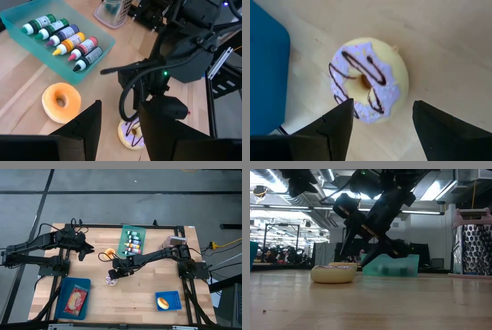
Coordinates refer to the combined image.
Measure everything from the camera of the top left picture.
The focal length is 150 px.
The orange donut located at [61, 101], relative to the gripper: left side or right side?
left
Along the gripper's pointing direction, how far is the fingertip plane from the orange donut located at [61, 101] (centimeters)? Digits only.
20.9
